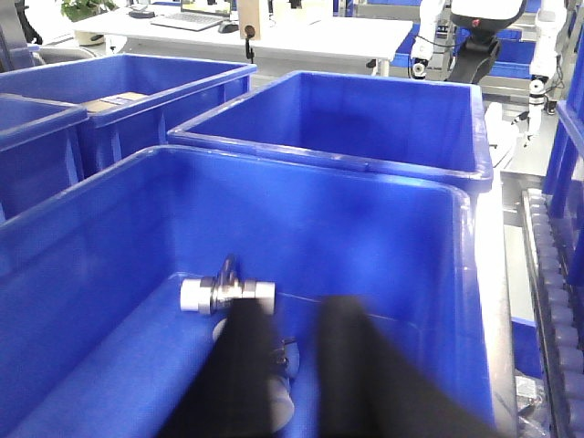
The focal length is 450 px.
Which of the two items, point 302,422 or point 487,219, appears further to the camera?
point 487,219

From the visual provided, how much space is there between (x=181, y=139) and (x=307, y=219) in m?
0.162

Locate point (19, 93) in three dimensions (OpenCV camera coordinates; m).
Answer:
(-0.442, -0.186, 0.742)

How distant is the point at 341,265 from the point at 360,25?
1.435m

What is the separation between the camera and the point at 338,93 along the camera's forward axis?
832 mm

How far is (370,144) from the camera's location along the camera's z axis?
846mm

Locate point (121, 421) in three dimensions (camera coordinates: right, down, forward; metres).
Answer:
(-0.129, 0.166, 0.350)

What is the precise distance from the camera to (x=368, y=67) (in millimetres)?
1453

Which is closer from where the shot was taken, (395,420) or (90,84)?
(395,420)

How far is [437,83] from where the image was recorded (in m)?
0.778

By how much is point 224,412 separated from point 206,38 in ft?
5.264

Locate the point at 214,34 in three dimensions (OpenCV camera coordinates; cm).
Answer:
(-26.4, -60.7, 158.7)

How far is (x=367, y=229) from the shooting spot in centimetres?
43.3

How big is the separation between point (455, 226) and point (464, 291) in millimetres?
86

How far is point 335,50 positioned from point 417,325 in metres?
1.167

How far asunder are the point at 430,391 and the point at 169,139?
0.458 metres

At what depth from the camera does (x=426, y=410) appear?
2.82 inches

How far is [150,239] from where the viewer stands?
46.1 cm

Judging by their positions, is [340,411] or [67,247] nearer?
[340,411]

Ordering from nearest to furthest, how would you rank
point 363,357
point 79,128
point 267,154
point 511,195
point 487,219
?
point 363,357, point 267,154, point 79,128, point 487,219, point 511,195

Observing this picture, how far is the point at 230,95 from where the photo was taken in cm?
81.8

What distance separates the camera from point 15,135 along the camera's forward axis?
0.440 m

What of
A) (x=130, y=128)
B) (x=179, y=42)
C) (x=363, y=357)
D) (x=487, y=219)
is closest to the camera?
(x=363, y=357)
